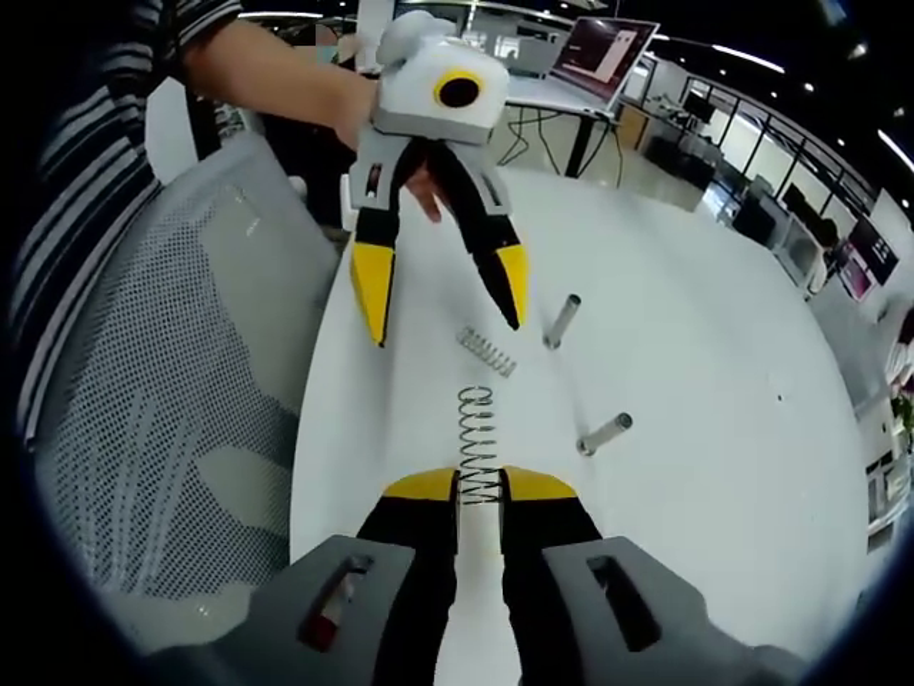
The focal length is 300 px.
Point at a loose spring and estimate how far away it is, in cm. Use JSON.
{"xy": [486, 350], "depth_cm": 25.2}
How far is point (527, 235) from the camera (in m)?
0.365
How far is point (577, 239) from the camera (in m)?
0.378
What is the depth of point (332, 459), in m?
0.185
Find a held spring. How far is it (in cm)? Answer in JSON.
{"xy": [479, 436], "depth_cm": 20.9}
